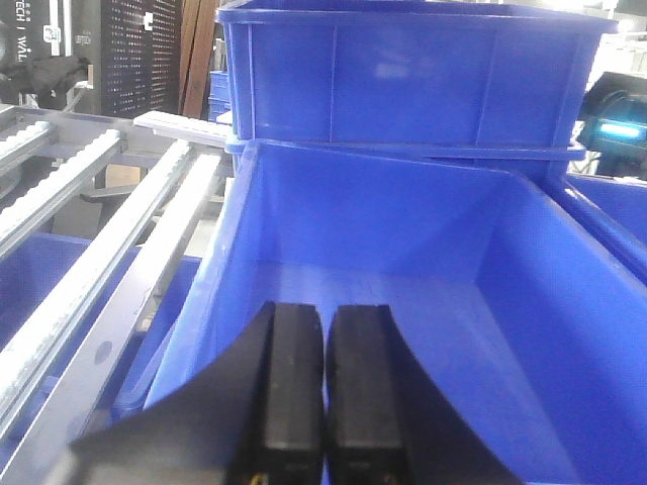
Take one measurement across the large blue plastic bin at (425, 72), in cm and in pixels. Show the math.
Physical span ≈ 43.5 cm
Opposite edges: (228, 68), (587, 77)
Span in the image = √((587 − 228)² + (77 − 68)²) = 359 px
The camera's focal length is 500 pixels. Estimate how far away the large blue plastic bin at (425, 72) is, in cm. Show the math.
Depth = focal length × physical span ÷ span in the image = 500 × 43.5 ÷ 359 = 60.6 cm
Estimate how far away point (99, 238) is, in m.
0.683
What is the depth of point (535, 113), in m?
0.634
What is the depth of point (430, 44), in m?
0.591
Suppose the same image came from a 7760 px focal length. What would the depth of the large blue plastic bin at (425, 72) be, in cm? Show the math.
Depth = focal length × physical span ÷ span in the image = 7760 × 43.5 ÷ 359 = 940.3 cm
